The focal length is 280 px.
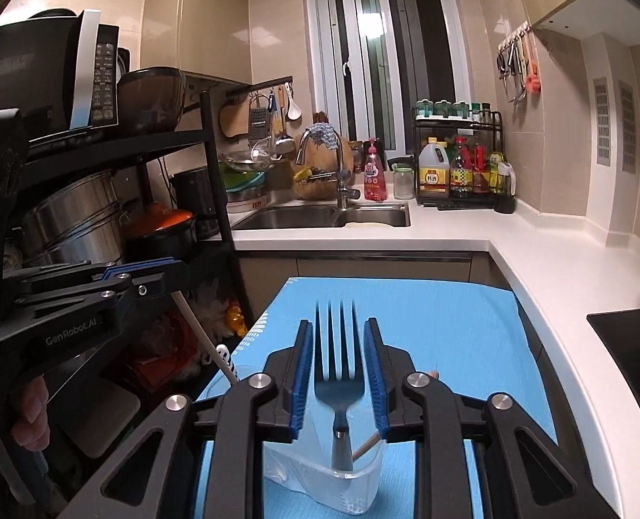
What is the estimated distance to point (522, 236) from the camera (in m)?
0.677

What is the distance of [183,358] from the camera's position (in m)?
0.725

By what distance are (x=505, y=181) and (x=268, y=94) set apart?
45.60 inches

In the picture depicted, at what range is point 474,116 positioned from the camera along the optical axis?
0.923 meters

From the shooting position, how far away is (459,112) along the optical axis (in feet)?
3.044

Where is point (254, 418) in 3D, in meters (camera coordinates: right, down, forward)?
(-0.018, 0.043, 0.066)

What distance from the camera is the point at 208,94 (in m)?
0.688

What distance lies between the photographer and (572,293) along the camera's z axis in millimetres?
385

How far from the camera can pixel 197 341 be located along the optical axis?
2.608ft

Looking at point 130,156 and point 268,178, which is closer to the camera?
point 130,156

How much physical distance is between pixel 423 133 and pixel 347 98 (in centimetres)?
44.6

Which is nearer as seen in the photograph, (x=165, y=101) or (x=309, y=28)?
(x=165, y=101)

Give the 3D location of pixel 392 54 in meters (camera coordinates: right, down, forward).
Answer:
(0.341, -1.013, 1.066)

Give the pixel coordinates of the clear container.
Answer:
[337,481]

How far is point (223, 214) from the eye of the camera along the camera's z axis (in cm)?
83.7

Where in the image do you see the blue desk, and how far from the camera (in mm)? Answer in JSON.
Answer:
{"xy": [451, 327], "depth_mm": 449}

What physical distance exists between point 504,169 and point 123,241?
4.092 ft

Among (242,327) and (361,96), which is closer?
(242,327)

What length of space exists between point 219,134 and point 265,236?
2.678 feet
